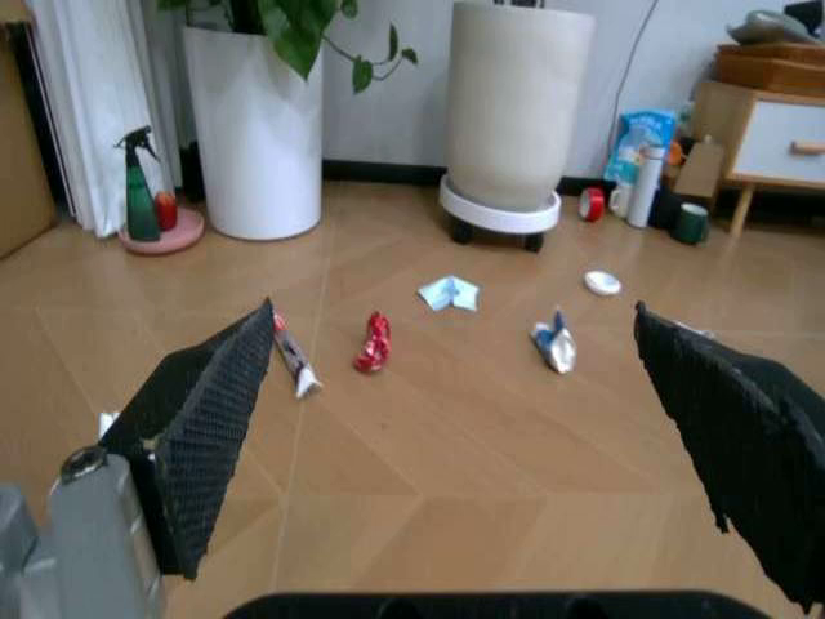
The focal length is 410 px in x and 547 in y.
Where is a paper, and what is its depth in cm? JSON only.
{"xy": [447, 290], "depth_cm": 106.6}
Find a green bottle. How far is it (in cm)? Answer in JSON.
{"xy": [142, 219], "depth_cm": 111.1}
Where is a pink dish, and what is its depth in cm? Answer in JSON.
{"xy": [184, 235], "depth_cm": 115.5}
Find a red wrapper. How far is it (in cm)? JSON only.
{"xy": [374, 355], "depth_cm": 82.9}
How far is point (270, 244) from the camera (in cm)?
122.1
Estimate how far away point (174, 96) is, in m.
1.41
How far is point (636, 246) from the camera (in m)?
1.42
